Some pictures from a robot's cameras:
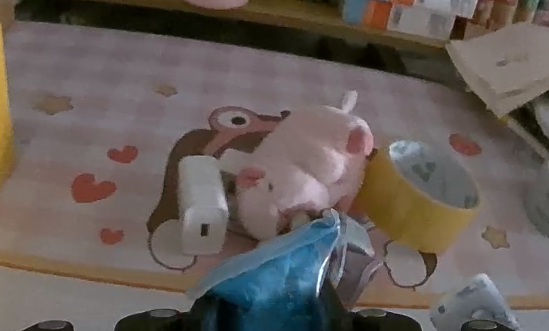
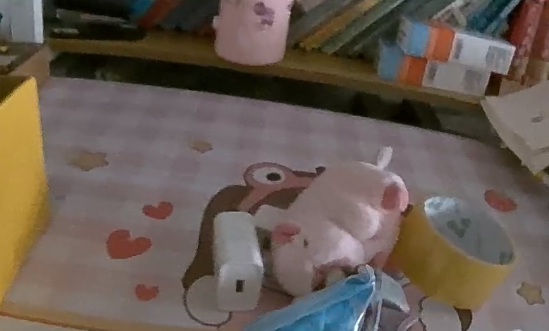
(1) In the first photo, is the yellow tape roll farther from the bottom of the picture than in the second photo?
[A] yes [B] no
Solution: [A] yes
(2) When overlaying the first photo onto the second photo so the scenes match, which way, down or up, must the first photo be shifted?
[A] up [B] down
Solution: [B] down
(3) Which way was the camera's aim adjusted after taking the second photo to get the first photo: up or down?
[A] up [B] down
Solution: [B] down
